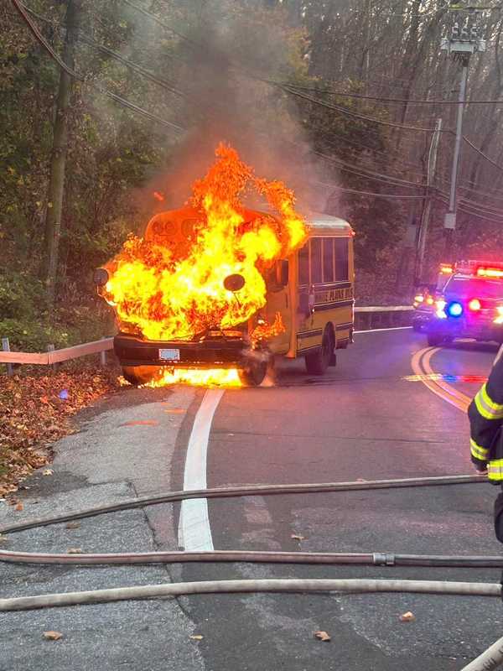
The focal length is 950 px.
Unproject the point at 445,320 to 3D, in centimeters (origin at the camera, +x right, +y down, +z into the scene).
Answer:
(471, -36, 2309)

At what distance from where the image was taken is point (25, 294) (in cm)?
1920

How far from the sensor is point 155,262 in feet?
46.2

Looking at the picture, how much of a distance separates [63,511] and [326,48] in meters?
48.1

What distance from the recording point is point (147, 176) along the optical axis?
78.1 feet

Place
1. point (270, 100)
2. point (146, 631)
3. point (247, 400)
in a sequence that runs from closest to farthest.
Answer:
point (146, 631) → point (247, 400) → point (270, 100)

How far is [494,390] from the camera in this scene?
3562mm

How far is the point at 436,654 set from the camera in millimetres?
4270

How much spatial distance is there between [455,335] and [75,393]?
40.0 ft

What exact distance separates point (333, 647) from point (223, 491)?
294 cm

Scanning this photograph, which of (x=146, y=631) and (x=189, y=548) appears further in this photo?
(x=189, y=548)

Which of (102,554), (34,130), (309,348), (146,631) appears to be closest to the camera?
(146,631)

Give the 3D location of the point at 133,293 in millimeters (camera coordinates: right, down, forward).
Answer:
(-1715, -616, 13844)

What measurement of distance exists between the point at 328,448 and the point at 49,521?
141 inches

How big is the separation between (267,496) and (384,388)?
25.4 ft

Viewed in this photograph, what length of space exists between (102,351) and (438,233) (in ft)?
161

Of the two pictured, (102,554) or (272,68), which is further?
(272,68)

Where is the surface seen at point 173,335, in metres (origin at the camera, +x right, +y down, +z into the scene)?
(-1.13, 0.01, 13.65)

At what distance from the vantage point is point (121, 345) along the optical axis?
1351 centimetres

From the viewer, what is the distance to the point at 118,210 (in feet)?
81.0

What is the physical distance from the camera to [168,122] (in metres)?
24.0

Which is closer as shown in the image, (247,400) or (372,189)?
(247,400)

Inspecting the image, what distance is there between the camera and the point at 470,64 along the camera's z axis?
200 ft
